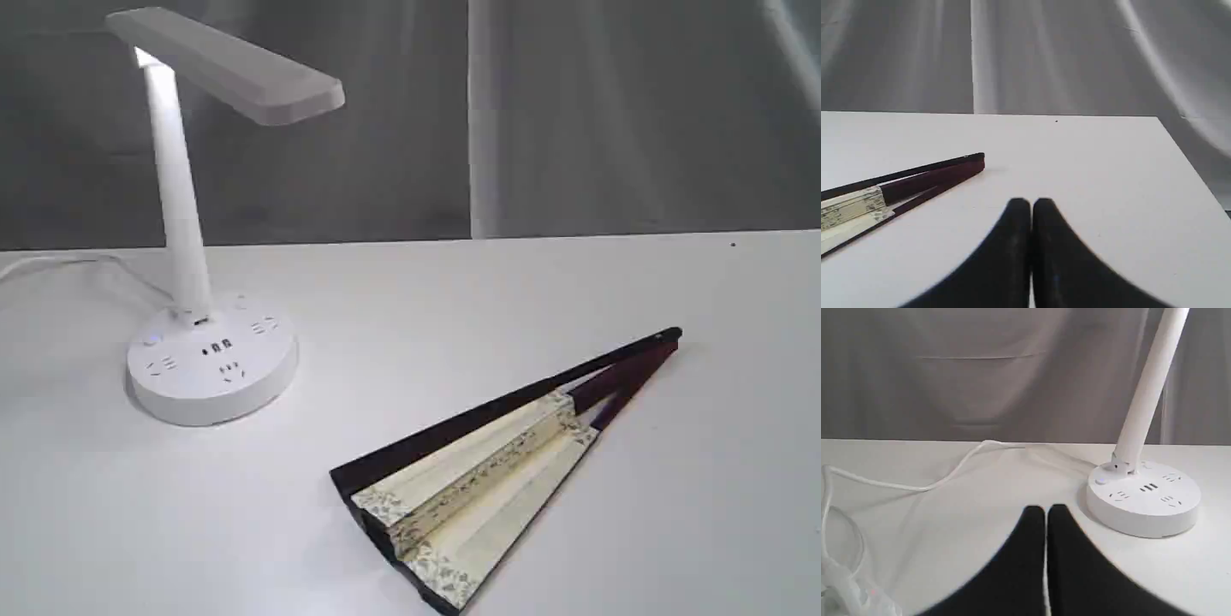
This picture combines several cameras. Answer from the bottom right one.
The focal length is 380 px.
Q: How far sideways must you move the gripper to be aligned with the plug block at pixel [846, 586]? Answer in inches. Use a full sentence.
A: Taken left-right from the claw, the plug block at pixel [846, 586] is located 6.1 inches to the left.
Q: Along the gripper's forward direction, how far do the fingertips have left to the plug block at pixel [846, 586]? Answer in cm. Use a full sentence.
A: The plug block at pixel [846, 586] lies ahead of the gripper tips, along the gripper axis, by 14.7 centimeters.
